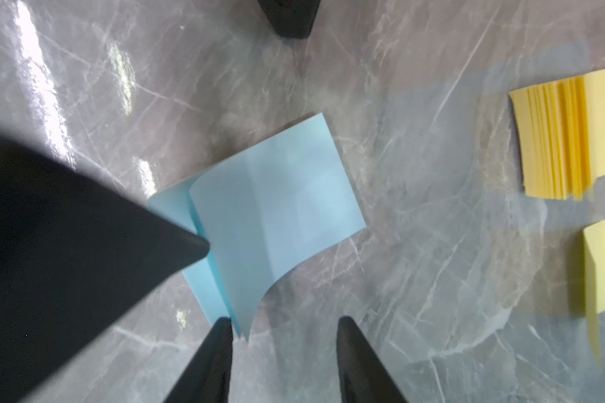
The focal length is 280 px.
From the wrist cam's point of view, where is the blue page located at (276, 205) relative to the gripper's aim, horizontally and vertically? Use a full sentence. The alignment correction needed for the blue page located at (276, 205) in the end effector's frame is 5 mm to the left and 22 mm up.
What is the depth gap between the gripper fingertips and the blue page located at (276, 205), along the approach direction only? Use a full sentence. The blue page located at (276, 205) lies ahead of the gripper tips, along the gripper axis, by 39 mm.
